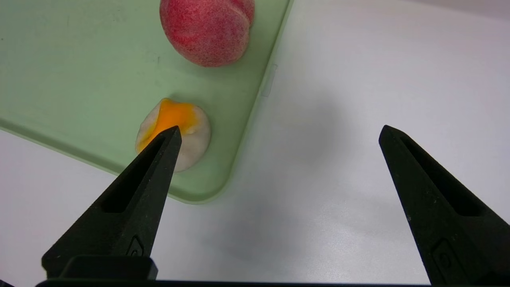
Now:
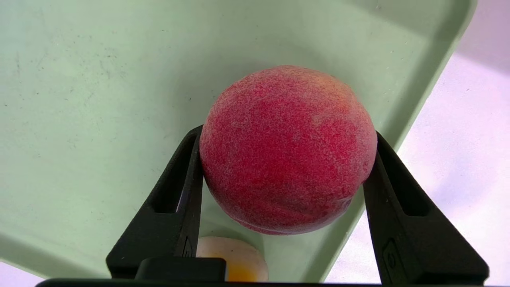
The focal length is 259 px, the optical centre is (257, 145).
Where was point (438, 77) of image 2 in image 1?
out of view
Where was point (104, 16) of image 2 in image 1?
out of view
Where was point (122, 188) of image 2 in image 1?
[118, 89]
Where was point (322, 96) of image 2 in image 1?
out of view
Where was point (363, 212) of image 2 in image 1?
[274, 84]
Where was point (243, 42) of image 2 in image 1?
out of view
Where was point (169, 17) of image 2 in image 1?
out of view
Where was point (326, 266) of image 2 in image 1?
[252, 123]
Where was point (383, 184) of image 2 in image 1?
on the gripper
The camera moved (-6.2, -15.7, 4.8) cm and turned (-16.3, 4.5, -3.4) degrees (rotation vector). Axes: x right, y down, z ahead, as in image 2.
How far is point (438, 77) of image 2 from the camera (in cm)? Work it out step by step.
Same point in image 1: out of view, so can't triangulate
Depth ≈ 13.9 cm
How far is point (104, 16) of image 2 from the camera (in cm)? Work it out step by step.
Same point in image 1: out of view, so can't triangulate
Depth ≈ 14.6 cm
